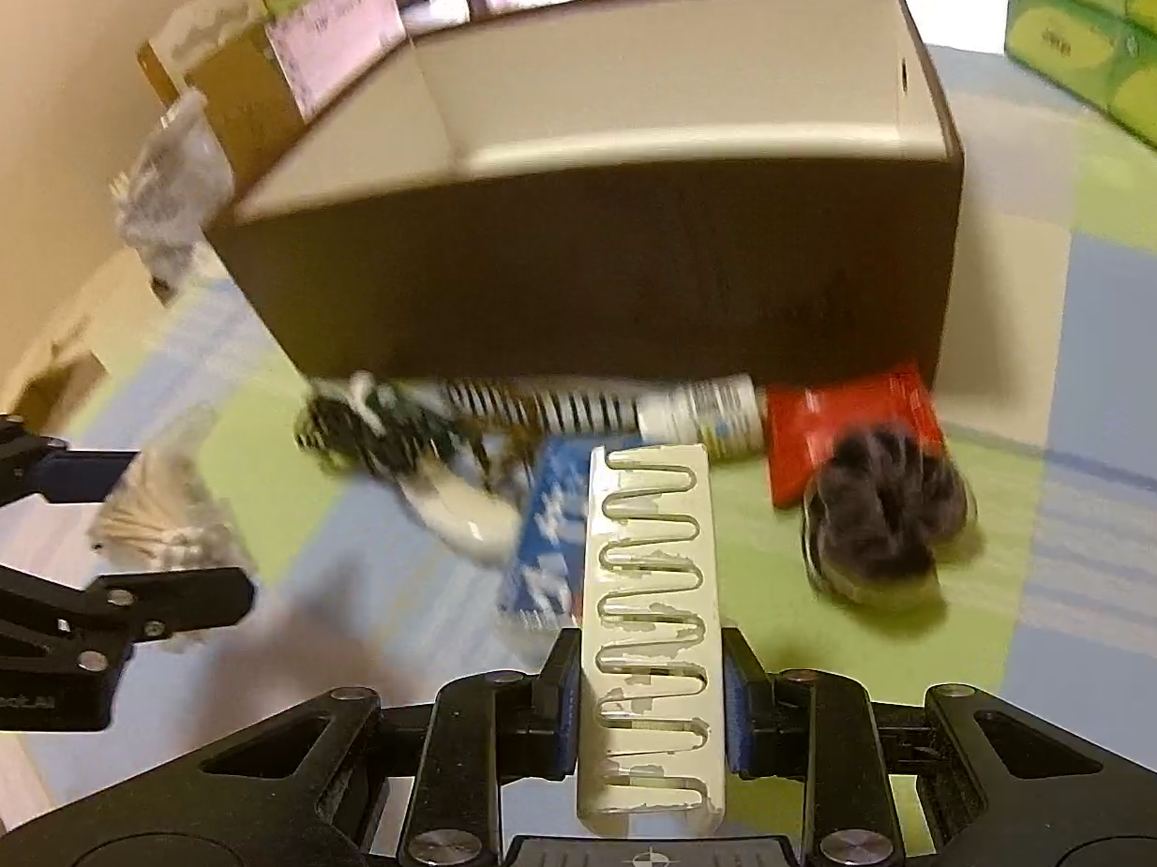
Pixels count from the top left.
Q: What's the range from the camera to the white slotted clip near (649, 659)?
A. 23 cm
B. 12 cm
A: B
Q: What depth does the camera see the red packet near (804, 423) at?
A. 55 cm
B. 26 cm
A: B
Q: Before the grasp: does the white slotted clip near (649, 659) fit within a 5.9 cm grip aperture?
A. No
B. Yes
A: B
